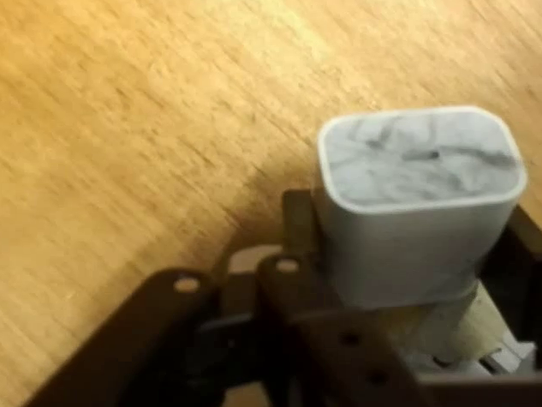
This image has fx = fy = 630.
In this image, the depth of the adapter seen at <419, 204> is roughly 12.3 centimetres.
In the comparison between the surface at <249, 54> and the surface at <69, 376>, the closer to the camera is the surface at <69, 376>.
Going straight from the surface at <249, 54> to the adapter seen at <419, 204> covers 11.1 centimetres.
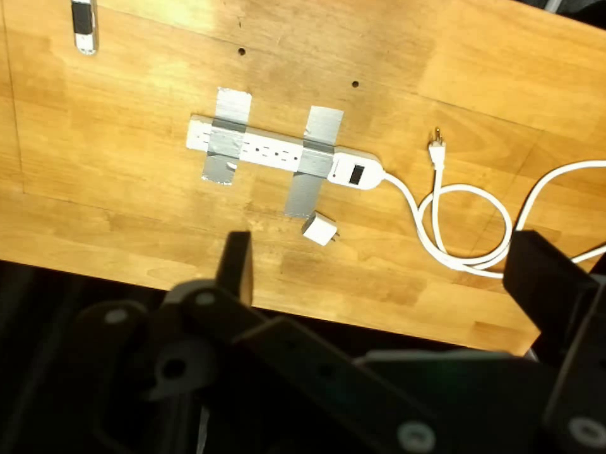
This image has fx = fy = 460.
In this image, the depth of the surface at <17, 55> is roughly 64.0 centimetres.
In the comparison between the surface at <39, 436> and the adapter seen at <273, 151>, the closer to the camera is the surface at <39, 436>.
Going straight from the adapter seen at <273, 151> to the pronged plug seen at <436, 151> covers 24.3 centimetres.
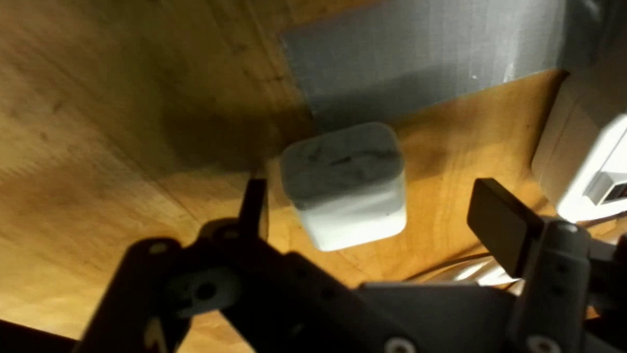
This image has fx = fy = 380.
In this image, the depth of the white charger cube seen at <347, 196> is roughly 12.7 centimetres.
In the comparison between the surface at <561, 116> and the surface at <261, 43>, the closer to the camera is the surface at <261, 43>.
Going straight from the surface at <15, 297> to the white charger cube seen at <347, 196> covers 19.5 centimetres.
